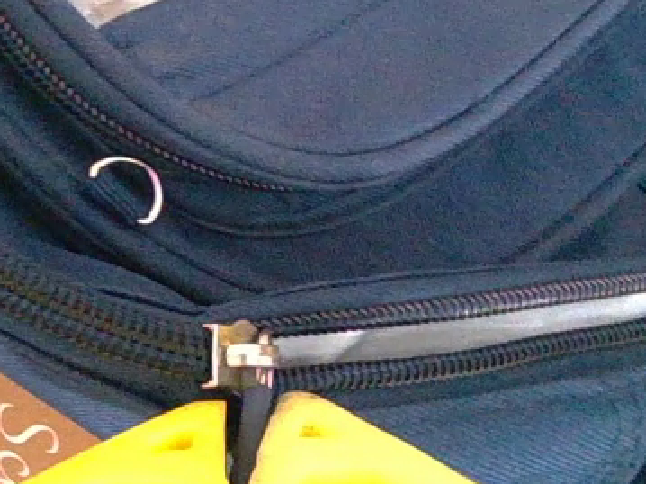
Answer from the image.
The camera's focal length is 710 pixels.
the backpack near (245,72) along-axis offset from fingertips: 2 inches.
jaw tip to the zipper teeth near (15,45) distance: 3 inches.
